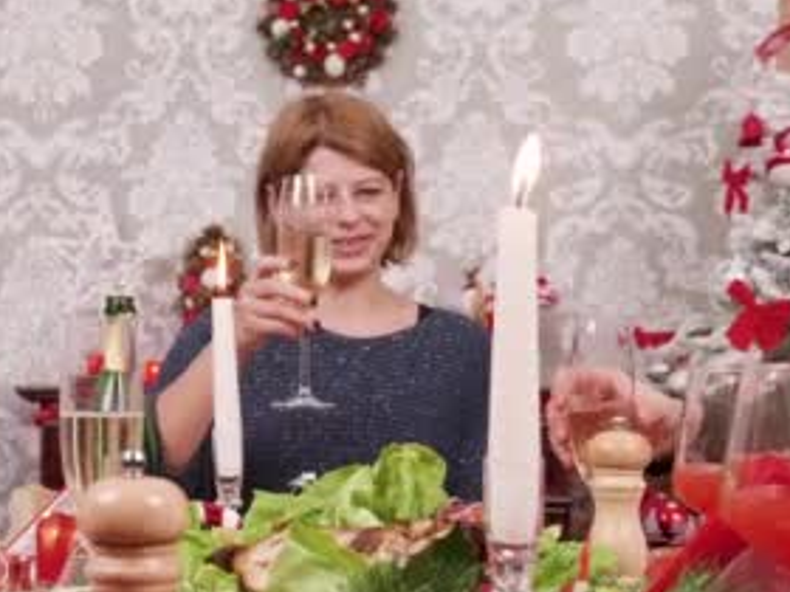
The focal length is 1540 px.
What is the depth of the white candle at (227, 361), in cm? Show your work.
Opposite edges: (224, 242), (228, 480)
Physical span ≈ 29.1 cm
Span in the image = √((228 - 224)² + (480 - 242)²) = 238 px
Distance from the camera = focal length · physical span / span in the image = 1540 · 29.1 / 238 = 188.3 cm
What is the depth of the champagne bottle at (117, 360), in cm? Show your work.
Opposite edges: (117, 294), (117, 412)
Physical span ≈ 12.8 cm
Span in the image = 412 - 294 = 118 px
Distance from the camera = focal length · physical span / span in the image = 1540 · 12.8 / 118 = 167.1 cm
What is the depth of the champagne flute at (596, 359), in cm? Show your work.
Opposite edges: (582, 312), (584, 473)
Physical span ≈ 13.9 cm
Span in the image = √((584 - 582)² + (473 - 312)²) = 161 px
Distance from the camera = focal length · physical span / span in the image = 1540 · 13.9 / 161 = 133.0 cm
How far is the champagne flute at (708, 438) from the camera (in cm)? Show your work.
Opposite edges: (723, 357), (694, 513)
Physical span ≈ 12.0 cm
Span in the image = √((723 - 694)² + (513 - 357)²) = 159 px
Distance from the camera = focal length · physical span / span in the image = 1540 · 12.0 / 159 = 116.2 cm
